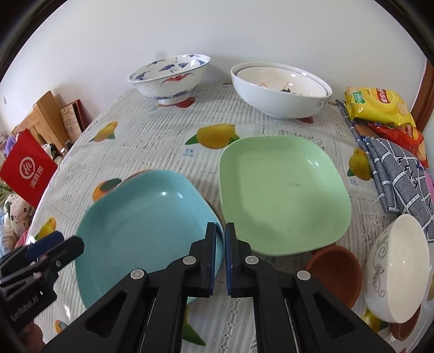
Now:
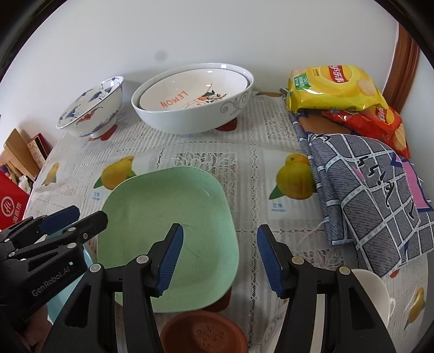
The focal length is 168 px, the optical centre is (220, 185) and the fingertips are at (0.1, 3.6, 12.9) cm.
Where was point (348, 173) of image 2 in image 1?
[395, 163]
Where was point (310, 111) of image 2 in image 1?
[360, 121]
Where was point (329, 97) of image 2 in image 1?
[377, 112]
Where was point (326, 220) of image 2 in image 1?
[382, 195]
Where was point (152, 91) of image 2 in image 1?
[244, 73]
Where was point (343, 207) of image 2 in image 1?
[395, 184]
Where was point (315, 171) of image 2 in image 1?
[372, 162]
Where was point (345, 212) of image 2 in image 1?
[396, 187]
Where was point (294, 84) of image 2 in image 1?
[353, 98]
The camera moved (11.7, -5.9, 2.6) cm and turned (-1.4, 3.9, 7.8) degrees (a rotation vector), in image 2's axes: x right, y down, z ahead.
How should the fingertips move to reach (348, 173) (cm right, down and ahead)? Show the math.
Match in image 1: (395, 163)
Lens distortion: too large to triangulate
Depth ~ 13.2 cm
Right of the camera ~ 12.8 cm
Down from the camera ~ -1.2 cm
Offset = (right, down, depth) - fingertips = (12.8, -1.2, 13.2) - (0.1, 3.6, 12.9) = (12.7, -4.8, 0.3) cm
Would the fingertips close on that exact spot? no
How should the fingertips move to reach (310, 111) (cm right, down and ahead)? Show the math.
Match in image 1: (360, 121)
Lens distortion: too large to triangulate
Depth ~ 25.2 cm
Right of the camera ~ 16.4 cm
Down from the camera ~ -13.4 cm
Offset = (right, down, depth) - fingertips = (16.4, -13.4, 25.2) - (0.1, 3.6, 12.9) = (16.3, -17.0, 12.3) cm
Would the fingertips close on that exact spot? no
